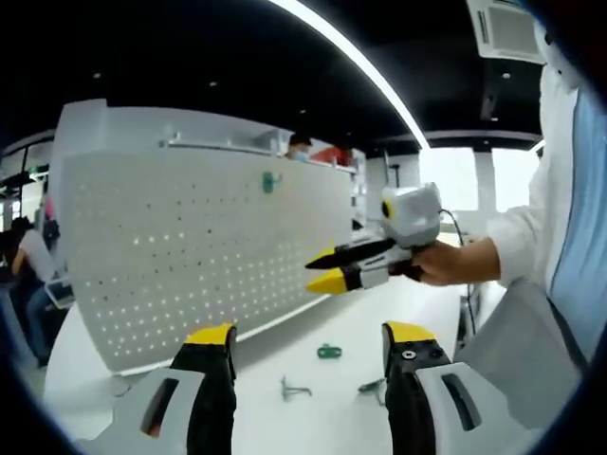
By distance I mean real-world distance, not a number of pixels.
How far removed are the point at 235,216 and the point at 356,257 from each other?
22.1 centimetres

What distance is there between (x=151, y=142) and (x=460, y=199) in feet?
20.005

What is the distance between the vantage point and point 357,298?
550 mm

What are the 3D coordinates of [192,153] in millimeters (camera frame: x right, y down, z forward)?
(-189, -130, 277)

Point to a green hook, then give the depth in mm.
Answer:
(269, 181), 400 mm

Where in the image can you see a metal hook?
[293,389]

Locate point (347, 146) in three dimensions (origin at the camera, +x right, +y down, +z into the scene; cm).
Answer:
(103.4, -214.7, 467.4)

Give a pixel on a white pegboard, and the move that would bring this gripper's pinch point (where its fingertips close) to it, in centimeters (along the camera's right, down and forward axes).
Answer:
[199, 237], offset (-17.5, -4.1, 17.8)

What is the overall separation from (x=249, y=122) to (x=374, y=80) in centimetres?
213.9

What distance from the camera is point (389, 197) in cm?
22.8

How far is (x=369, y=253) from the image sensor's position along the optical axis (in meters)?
0.270

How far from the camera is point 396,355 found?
0.069 meters

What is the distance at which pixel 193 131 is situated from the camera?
229.1cm

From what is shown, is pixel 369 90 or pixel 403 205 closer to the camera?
pixel 403 205

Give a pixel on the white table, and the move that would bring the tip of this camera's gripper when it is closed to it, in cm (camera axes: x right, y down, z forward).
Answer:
(417, 303), offset (30.6, 14.5, 34.1)

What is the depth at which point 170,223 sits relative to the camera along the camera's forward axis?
26.3 cm

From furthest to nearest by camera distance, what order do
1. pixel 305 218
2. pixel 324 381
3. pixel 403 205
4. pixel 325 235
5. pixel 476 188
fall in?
pixel 476 188
pixel 325 235
pixel 305 218
pixel 324 381
pixel 403 205

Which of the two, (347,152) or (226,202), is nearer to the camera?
(226,202)

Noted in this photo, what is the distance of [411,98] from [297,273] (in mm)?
3731

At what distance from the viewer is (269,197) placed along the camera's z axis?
0.403m

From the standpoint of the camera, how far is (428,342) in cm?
7.3
